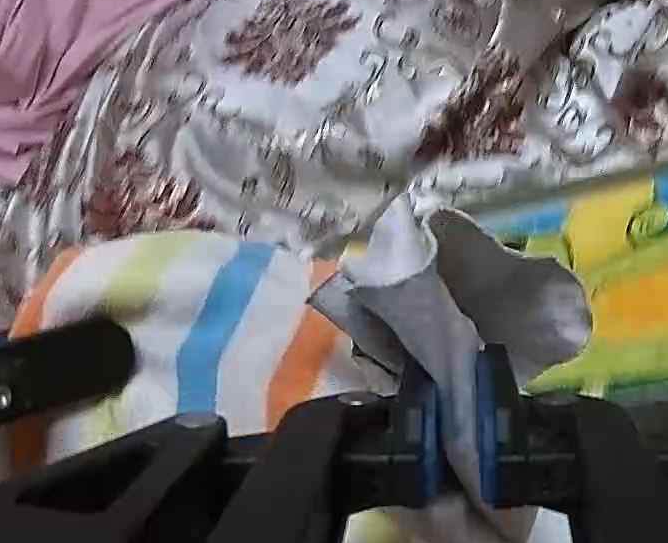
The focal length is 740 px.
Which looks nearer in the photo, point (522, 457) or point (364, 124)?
point (522, 457)

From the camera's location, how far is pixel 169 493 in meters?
0.08

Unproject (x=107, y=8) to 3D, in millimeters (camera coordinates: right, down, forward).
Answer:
(-386, -418, 1133)

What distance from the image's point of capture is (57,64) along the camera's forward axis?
3.568 feet

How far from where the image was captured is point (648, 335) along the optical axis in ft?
1.32

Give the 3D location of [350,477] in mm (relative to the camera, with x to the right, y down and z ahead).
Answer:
(2, 27, 95)

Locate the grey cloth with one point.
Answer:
(464, 301)

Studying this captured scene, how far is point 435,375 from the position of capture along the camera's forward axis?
12.3 centimetres

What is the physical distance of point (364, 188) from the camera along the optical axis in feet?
2.48

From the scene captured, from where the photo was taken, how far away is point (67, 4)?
1105 millimetres

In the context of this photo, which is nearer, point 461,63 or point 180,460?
point 180,460

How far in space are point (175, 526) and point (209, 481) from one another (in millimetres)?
12

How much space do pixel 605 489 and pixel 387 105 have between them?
0.73 meters

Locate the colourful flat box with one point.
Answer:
[664,286]

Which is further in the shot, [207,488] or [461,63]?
[461,63]

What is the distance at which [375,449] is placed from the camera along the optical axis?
0.10 meters

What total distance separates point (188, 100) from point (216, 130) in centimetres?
7.8

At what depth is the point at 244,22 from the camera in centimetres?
92.1

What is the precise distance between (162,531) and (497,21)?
0.84m
